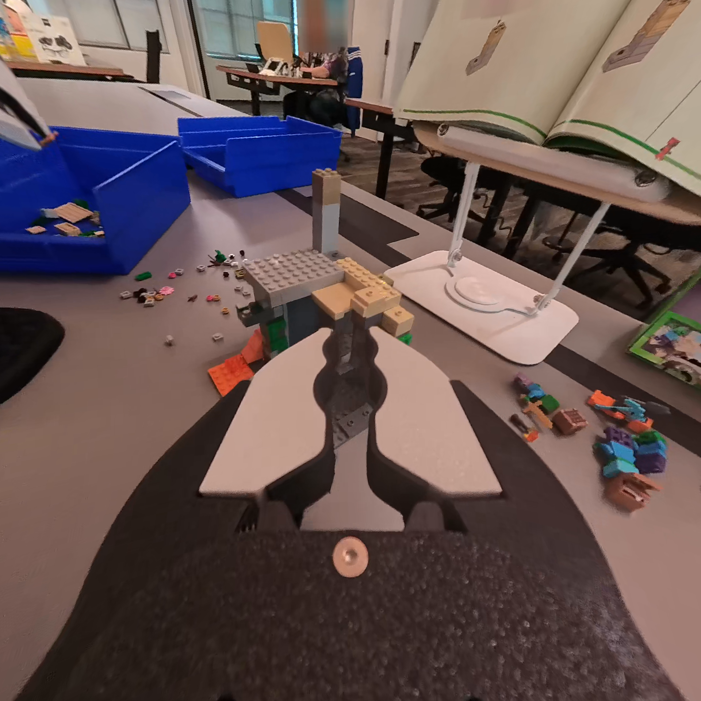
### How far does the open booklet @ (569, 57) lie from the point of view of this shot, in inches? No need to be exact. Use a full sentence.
The open booklet @ (569, 57) appears at a camera distance of 9 in.

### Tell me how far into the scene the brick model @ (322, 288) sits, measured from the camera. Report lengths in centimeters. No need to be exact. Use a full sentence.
From the viewpoint of this photo, the brick model @ (322, 288) is 23 cm away.

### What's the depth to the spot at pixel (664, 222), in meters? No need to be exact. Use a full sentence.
From the lens, the spot at pixel (664, 222) is about 1.22 m away.

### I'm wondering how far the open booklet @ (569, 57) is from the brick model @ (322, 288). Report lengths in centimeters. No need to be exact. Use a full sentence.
In the real scene, the brick model @ (322, 288) and the open booklet @ (569, 57) are separated by 28 cm, point to point.

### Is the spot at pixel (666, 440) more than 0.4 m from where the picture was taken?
No.

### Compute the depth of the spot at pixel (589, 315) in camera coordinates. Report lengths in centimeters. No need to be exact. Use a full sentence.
The z-distance from the camera to the spot at pixel (589, 315) is 39 cm.

